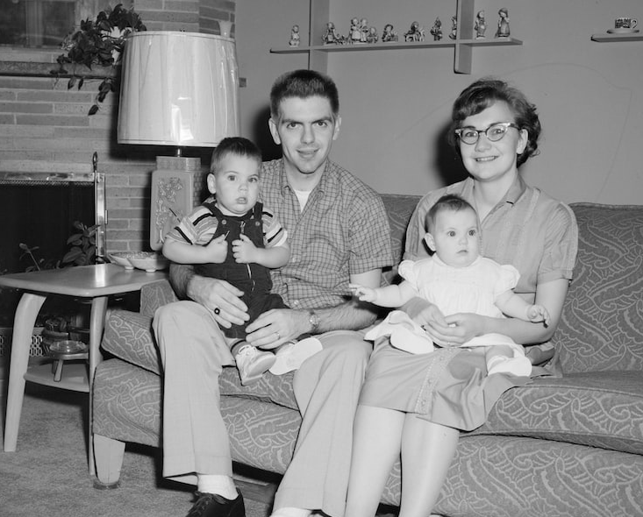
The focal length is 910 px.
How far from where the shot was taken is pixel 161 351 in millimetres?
2083

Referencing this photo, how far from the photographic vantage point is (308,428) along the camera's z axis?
190 cm

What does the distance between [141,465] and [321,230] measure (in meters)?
0.91

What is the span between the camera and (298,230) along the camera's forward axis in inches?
91.5

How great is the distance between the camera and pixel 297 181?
2.34 metres

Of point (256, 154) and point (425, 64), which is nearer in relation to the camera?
point (256, 154)

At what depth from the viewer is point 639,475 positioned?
68.4 inches

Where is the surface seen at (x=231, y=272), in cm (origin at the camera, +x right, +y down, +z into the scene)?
(-22, 4, 221)

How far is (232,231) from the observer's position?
2.22 m

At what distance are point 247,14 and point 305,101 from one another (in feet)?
7.93

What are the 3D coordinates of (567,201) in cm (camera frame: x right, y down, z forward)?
(101, -24, 376)

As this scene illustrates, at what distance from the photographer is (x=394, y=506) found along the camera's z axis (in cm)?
211

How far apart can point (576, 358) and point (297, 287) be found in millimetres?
727

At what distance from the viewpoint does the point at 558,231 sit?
208 centimetres

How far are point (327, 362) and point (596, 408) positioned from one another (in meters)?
0.56

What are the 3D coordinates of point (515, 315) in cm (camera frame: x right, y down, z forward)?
(43, 13, 200)

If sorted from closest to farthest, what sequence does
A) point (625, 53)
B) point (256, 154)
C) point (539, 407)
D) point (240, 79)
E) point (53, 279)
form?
1. point (539, 407)
2. point (256, 154)
3. point (53, 279)
4. point (625, 53)
5. point (240, 79)

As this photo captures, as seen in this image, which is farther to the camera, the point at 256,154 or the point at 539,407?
the point at 256,154

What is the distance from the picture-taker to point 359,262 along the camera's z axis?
2.30m

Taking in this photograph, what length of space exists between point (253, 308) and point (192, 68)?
89 centimetres

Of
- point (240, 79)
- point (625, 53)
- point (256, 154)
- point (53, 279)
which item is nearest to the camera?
point (256, 154)

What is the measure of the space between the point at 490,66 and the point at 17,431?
7.99 ft
